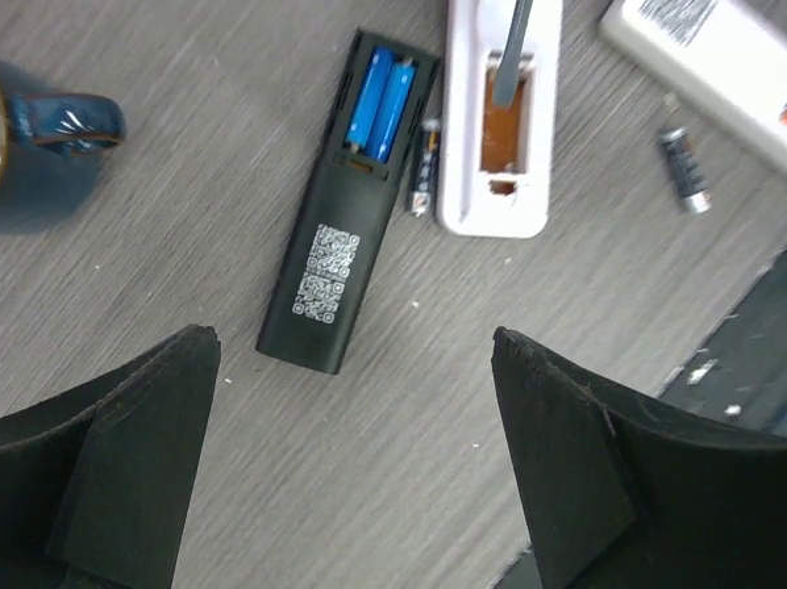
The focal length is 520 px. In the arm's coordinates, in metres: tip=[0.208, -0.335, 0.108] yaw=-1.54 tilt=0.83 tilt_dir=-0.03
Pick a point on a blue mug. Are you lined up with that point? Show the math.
Blue mug: pixel (25, 142)
Going straight down, the gripper lands at: (344, 308)
Error right in the image ≈ -0.099 m
Error up in the image ≈ 0.059 m
Image right, in the arm's axes = (cos(yaw), sin(yaw)) = (cos(-1.54), sin(-1.54)) = (0.031, -1.000)
Image up, in the arm's axes = (-sin(yaw), cos(yaw)) = (1.000, 0.031)
Move = error right × image right + error up × image up = -0.099 × (0.031, -1.000) + 0.059 × (1.000, 0.031) = (0.056, 0.101) m
Goal = tip + move = (0.208, -0.335) + (0.056, 0.101) = (0.264, -0.234) m
Distance to move = √(0.056² + 0.101²) = 0.115 m
Lined up (within 0.02 m)? 0.115 ≥ 0.02, so no
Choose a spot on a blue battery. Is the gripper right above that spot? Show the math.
Blue battery: pixel (379, 147)
Going straight down, the gripper lands at: (344, 308)
Error right in the image ≈ 0.015 m
Error up in the image ≈ 0.071 m
Image right, in the arm's axes = (cos(yaw), sin(yaw)) = (cos(-1.54), sin(-1.54)) = (0.031, -1.000)
Image up, in the arm's axes = (-sin(yaw), cos(yaw)) = (1.000, 0.031)
Move = error right × image right + error up × image up = 0.015 × (0.031, -1.000) + 0.071 × (1.000, 0.031) = (0.071, -0.013) m
Goal = tip + move = (0.208, -0.335) + (0.071, -0.013) = (0.279, -0.348) m
Distance to move = √(0.071² + (-0.013)²) = 0.072 m
Lined up (within 0.02 m)? 0.072 ≥ 0.02, so no
